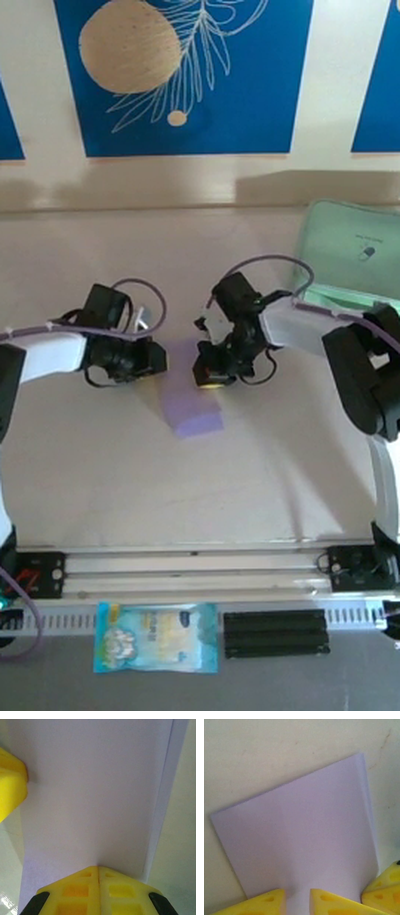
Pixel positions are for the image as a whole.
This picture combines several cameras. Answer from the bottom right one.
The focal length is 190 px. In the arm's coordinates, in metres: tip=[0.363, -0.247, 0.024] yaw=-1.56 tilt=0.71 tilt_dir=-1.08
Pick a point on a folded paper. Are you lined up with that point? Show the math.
Folded paper: pixel (298, 833)
Going straight down, the gripper lands at: (289, 893)
Gap right in the image: about 0.005 m
Gap up in the image: about 0.031 m
Image right, in the arm's axes = (cos(yaw), sin(yaw)) = (cos(-1.56), sin(-1.56)) = (0.011, -1.000)
Image up, in the arm's axes = (-sin(yaw), cos(yaw)) = (1.000, 0.011)
Move = gap right * image right + gap up * image up = 0.005 * (0.011, -1.000) + 0.031 * (1.000, 0.011) = (0.031, -0.005) m
Goal = tip + move = (0.363, -0.247) + (0.031, -0.005) = (0.394, -0.252) m
Length of the move = sqrt(0.031^2 + (-0.005)^2) = 0.031 m
Lined up (within 0.02 m)? 0.031 >= 0.02, so no
